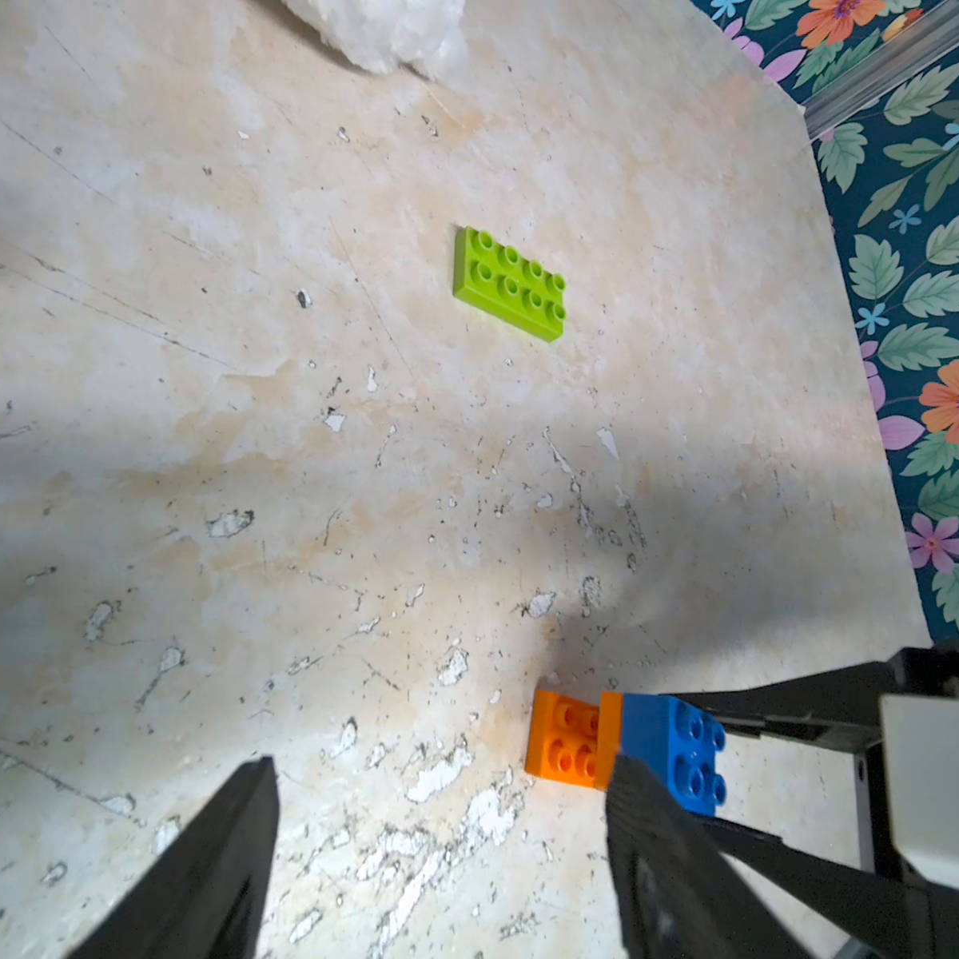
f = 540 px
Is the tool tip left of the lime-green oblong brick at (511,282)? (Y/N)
Y
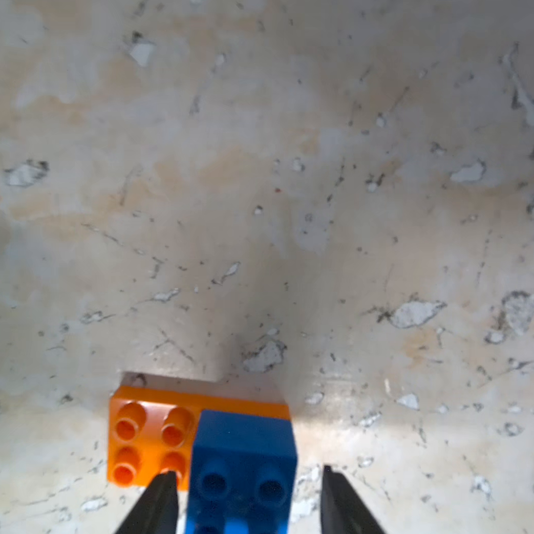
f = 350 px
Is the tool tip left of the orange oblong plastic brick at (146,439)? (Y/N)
N
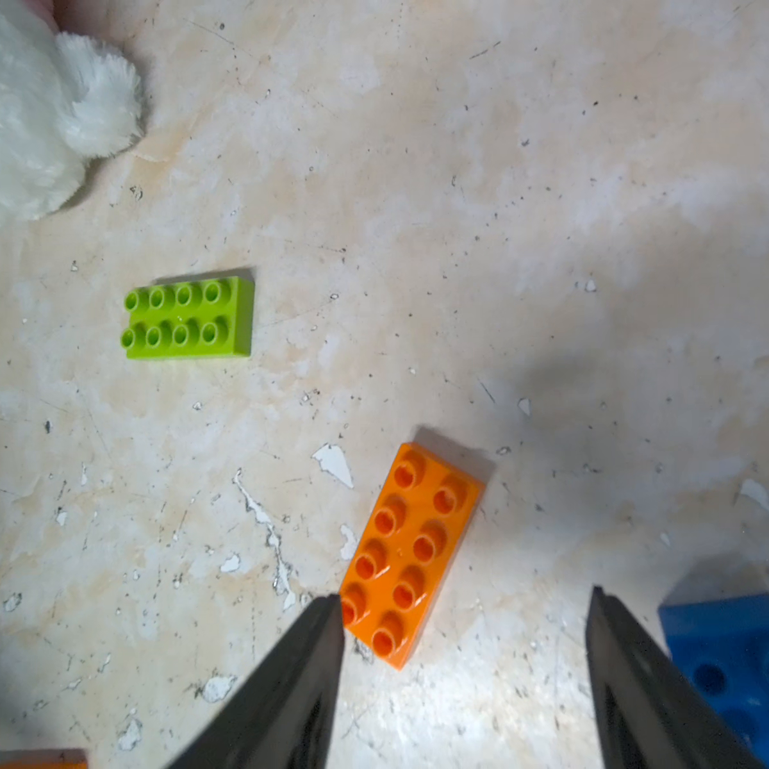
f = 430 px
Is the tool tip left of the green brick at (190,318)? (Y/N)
N
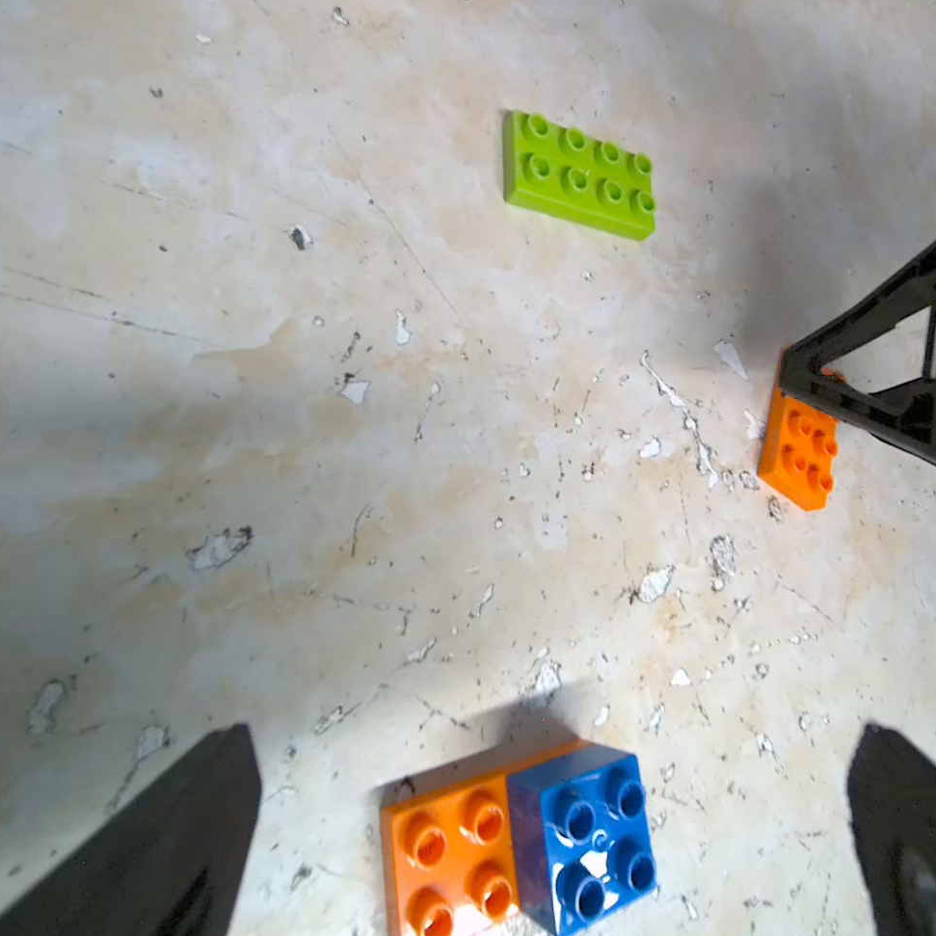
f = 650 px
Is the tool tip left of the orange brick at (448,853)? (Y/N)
N
